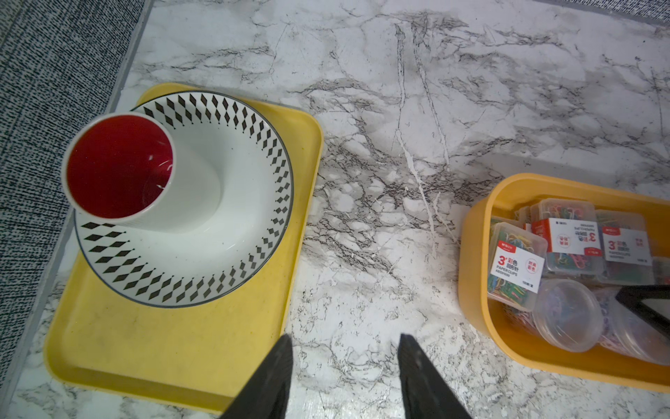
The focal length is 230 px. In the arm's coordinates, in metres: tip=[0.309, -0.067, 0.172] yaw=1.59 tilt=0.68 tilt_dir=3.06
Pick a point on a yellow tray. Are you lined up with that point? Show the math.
Yellow tray: at (180, 357)
Spot straight below the gripper: (330, 296)
Gap right in the picture ≈ -0.149 m
Gap up in the picture ≈ -0.052 m
Picture right, in the arm's axes = (cos(yaw), sin(yaw)) = (cos(1.59), sin(1.59)) = (-0.019, 1.000)
Picture up, in the arm's axes = (-sin(yaw), cos(yaw)) = (-1.000, -0.019)
Move = gap right × picture right + gap up × picture up = -0.149 × (-0.019, 1.000) + (-0.052) × (-1.000, -0.019) = (0.055, -0.148) m
Target = tip + move = (0.309, -0.067) + (0.055, -0.148) = (0.364, -0.215) m
Distance to move = √(0.055² + (-0.148)²) = 0.158 m
Lined up (within 0.02 m)? 0.158 ≥ 0.02, so no
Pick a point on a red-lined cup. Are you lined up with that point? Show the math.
Red-lined cup: at (136, 179)
Spot straight below the gripper: (330, 296)
Gap right in the picture ≈ -0.184 m
Gap up in the picture ≈ 0.105 m
Picture right, in the arm's axes = (cos(yaw), sin(yaw)) = (cos(1.59), sin(1.59)) = (-0.019, 1.000)
Picture up, in the arm's axes = (-sin(yaw), cos(yaw)) = (-1.000, -0.019)
Move = gap right × picture right + gap up × picture up = -0.184 × (-0.019, 1.000) + 0.105 × (-1.000, -0.019) = (-0.102, -0.186) m
Target = tip + move = (0.309, -0.067) + (-0.102, -0.186) = (0.207, -0.253) m
Distance to move = √((-0.102)² + (-0.186)²) = 0.212 m
Lined up (within 0.02 m)? 0.212 ≥ 0.02, so no
